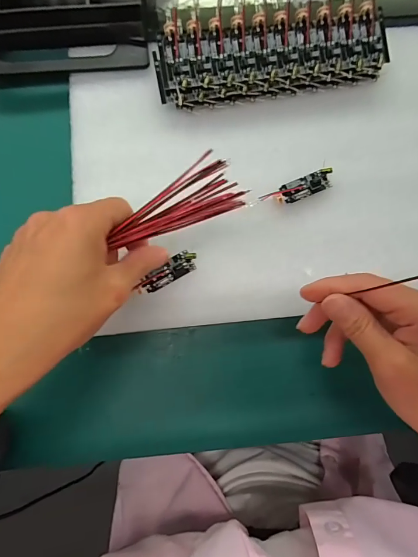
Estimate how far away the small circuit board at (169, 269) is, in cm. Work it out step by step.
Endpoints: (137, 288), (196, 254)
Actual span ~ 4.7 cm
Apparent span = sqrt((196 - 137)**2 + (288 - 254)**2) = 68 px
Focal length ~ 360 px
Depth = focal length * actual span / apparent span = 360 * 4.7 / 68 = 24.9 cm
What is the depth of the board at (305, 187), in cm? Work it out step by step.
Endpoints: (280, 194), (332, 172)
Actual span ~ 4.0 cm
Apparent span = sqrt((332 - 280)**2 + (194 - 172)**2) = 56 px
Depth = focal length * actual span / apparent span = 360 * 4.0 / 56 = 25.7 cm
